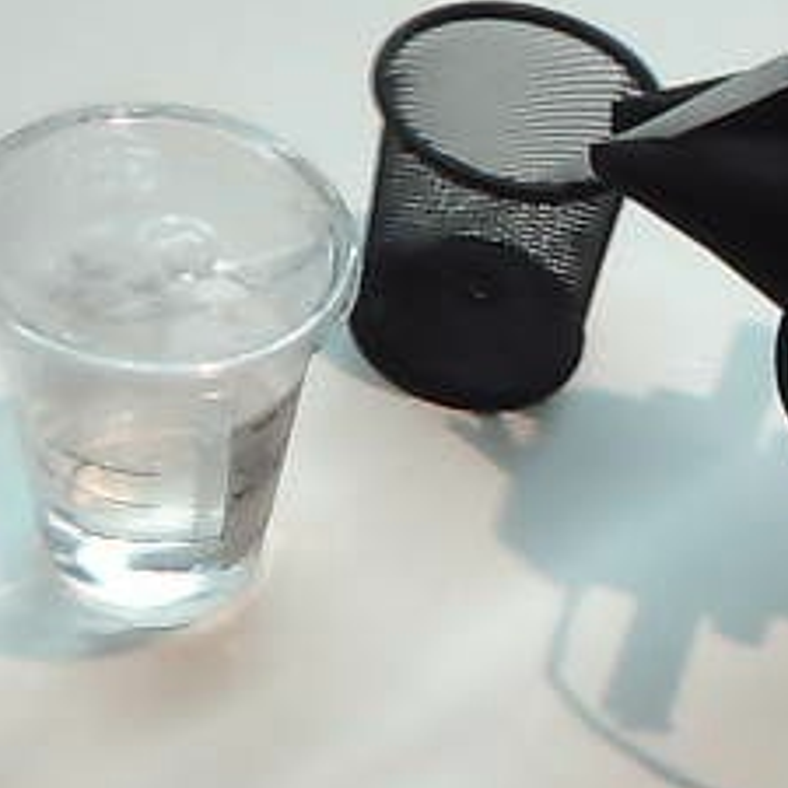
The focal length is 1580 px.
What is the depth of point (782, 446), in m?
0.544
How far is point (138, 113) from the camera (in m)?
0.396
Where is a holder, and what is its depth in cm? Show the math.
Position in the image: (499, 211)
Edge pixels: (427, 402), (532, 6)
Apparent span = √((532 - 427)² + (402 - 6)²) = 410 px
Real span ≈ 13.0 cm
Distance = focal length × real span / apparent span = 1580 × 13.0 / 410 = 50.1 cm
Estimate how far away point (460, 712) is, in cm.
45.7
